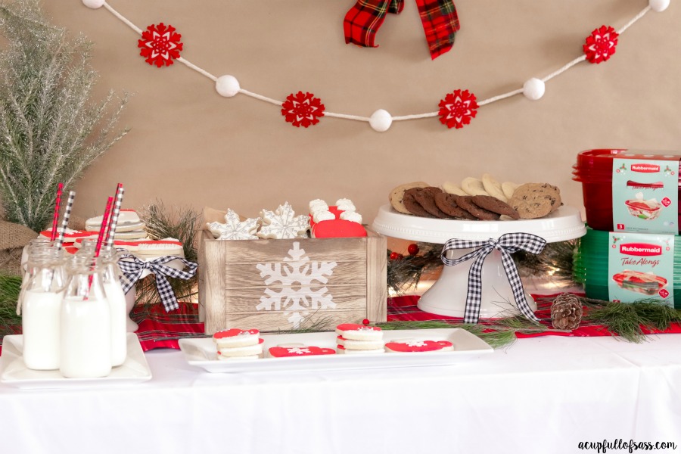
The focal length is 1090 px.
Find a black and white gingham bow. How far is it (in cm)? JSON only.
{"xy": [508, 262], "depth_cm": 146.9}
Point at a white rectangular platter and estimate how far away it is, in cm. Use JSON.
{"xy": [338, 362], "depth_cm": 127.8}
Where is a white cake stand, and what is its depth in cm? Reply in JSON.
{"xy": [492, 265], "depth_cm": 153.2}
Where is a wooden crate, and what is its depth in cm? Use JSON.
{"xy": [290, 282], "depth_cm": 141.2}
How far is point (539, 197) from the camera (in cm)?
152.0
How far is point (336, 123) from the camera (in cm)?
182.7
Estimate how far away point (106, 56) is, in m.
1.74
